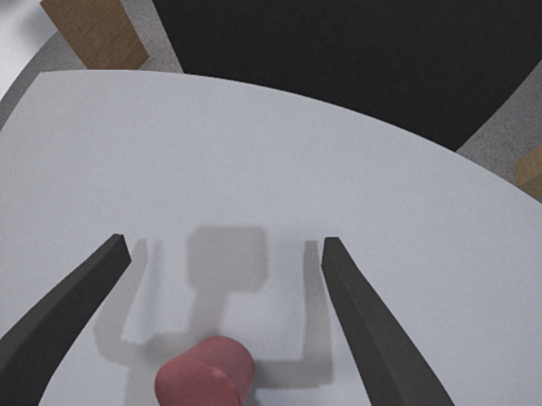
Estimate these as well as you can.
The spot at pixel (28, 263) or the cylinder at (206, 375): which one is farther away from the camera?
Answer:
spot at pixel (28, 263)
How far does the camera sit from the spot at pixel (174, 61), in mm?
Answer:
1325
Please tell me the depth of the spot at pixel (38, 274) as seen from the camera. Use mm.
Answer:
135
